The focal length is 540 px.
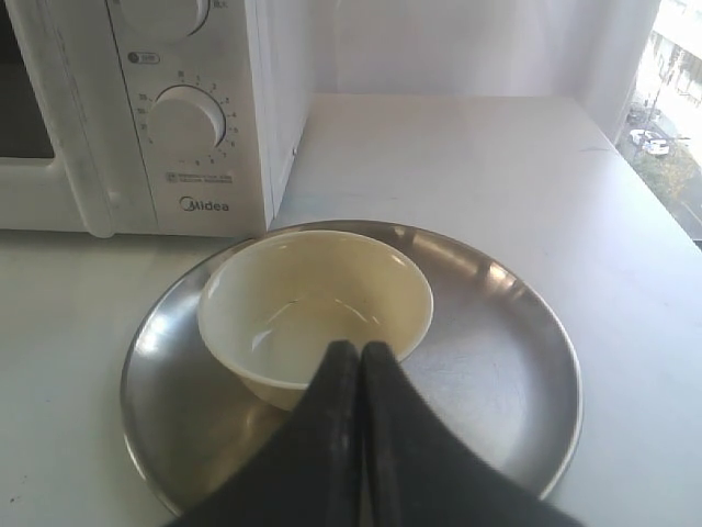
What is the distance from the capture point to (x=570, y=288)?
414 mm

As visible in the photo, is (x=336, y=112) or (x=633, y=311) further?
(x=336, y=112)

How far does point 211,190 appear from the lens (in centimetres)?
39.8

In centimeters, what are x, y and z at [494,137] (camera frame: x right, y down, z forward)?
(17.5, -12.6, 65.8)

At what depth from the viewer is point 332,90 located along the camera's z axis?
783 mm

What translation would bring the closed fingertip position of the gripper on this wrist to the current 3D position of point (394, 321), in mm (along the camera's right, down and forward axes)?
(28, 16, 208)

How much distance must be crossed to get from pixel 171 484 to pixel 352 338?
132 millimetres

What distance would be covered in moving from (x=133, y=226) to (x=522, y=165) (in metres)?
0.405

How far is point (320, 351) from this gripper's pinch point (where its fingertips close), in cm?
21.5

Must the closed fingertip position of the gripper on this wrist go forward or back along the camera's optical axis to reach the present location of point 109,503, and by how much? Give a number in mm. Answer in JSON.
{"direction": "forward", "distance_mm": 146}

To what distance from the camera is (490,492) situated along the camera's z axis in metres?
0.067

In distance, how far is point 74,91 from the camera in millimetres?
347

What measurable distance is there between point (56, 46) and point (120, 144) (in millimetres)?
72

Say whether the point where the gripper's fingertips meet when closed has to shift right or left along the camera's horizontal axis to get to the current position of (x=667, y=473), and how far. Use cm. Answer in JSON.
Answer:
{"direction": "right", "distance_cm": 16.7}

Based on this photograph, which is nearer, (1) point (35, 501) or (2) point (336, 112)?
(1) point (35, 501)

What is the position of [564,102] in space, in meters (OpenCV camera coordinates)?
(0.305, -0.198, 0.775)

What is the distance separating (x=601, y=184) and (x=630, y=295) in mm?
191

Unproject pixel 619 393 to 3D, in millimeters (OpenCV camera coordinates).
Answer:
(163, 92, 330)

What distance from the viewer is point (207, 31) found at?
1.078 ft

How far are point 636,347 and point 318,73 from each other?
56.1cm

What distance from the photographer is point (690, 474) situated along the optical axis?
11.23 inches

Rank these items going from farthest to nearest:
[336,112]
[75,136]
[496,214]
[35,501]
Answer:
[336,112] > [496,214] > [75,136] > [35,501]

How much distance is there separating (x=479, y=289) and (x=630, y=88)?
53.3 centimetres

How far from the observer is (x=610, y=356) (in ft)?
1.166

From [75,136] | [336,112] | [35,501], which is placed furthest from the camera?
[336,112]

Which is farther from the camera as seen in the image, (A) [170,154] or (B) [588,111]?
(B) [588,111]

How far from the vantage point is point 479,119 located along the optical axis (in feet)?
2.326
